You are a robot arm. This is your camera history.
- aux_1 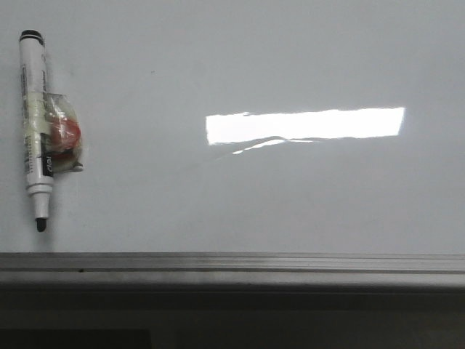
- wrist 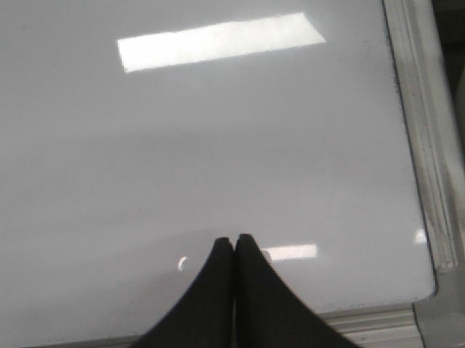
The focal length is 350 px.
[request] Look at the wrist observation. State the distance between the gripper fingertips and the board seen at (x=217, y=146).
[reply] 5.2 centimeters.
